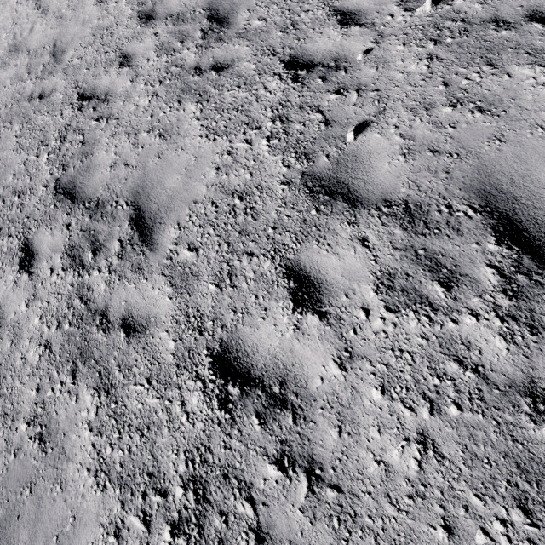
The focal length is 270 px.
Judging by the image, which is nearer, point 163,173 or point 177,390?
point 177,390

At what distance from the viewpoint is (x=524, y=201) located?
7.96ft

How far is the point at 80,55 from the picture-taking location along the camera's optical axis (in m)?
5.78

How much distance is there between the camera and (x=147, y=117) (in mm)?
4387

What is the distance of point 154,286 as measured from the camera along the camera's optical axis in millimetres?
3205

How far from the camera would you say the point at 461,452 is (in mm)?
1957

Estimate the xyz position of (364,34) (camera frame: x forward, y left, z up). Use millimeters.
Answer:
(3732, -1254, 3260)

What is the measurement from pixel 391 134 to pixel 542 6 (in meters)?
2.34

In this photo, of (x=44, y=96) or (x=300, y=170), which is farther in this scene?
(x=44, y=96)

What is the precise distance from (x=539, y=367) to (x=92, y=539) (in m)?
3.95

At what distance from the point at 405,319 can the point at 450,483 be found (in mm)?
1164

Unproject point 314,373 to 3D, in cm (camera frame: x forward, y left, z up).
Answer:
(240, -37, -89)

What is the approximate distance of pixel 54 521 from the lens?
101 inches

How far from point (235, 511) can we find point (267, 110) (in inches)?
174

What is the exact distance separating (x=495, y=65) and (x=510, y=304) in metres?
2.74

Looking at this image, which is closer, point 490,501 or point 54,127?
point 490,501

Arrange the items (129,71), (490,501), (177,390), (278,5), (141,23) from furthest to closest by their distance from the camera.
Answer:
(141,23) → (129,71) → (278,5) → (177,390) → (490,501)

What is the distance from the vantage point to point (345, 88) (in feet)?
11.4

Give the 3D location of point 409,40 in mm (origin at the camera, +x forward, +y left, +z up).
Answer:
(3477, -1744, 2961)

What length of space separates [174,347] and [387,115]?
352 cm

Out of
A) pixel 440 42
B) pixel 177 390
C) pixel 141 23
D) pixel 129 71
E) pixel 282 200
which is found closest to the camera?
pixel 177 390

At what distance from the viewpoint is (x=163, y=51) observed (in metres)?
4.95

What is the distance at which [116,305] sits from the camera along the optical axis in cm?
327
